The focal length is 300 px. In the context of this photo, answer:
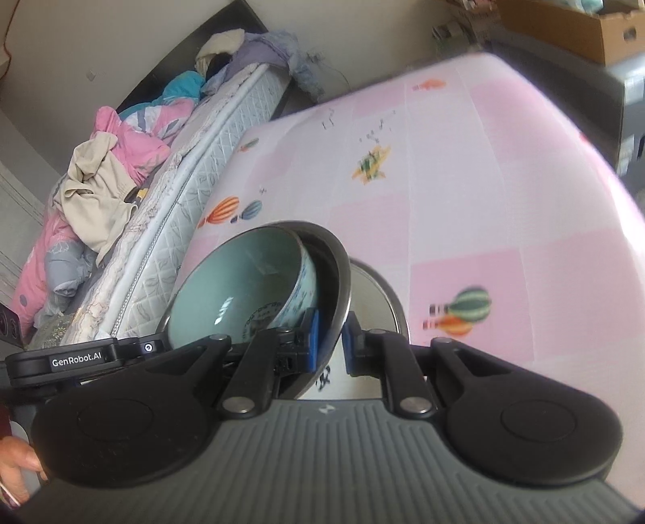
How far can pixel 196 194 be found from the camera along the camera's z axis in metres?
0.845

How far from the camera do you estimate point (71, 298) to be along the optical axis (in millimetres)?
776

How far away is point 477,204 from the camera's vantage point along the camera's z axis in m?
0.260

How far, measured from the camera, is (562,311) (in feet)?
0.546

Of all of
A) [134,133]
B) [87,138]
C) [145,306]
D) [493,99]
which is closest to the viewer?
[493,99]

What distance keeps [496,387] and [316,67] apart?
6.168 ft

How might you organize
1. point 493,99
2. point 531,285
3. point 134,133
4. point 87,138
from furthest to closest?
1. point 87,138
2. point 134,133
3. point 493,99
4. point 531,285

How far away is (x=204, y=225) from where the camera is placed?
19.82 inches

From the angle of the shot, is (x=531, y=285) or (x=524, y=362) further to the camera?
(x=531, y=285)

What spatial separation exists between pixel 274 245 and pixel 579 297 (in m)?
0.228

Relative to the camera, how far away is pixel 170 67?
1.558m

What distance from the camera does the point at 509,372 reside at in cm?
6.3

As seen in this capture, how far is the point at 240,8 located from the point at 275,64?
0.535 meters

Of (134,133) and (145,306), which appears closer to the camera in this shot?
(145,306)

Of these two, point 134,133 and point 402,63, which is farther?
point 402,63

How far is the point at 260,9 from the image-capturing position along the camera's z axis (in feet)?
4.329

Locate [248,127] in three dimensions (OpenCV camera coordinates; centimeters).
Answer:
(-31.9, -48.8, 113.1)

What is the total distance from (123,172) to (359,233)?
0.923 metres

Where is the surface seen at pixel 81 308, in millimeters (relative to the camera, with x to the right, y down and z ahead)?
(-596, 148, 540)

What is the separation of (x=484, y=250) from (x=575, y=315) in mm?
98

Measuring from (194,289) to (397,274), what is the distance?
6.69 inches

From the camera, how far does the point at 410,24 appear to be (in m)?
1.296

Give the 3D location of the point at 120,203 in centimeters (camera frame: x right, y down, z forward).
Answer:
(-66.8, -14.2, 80.2)
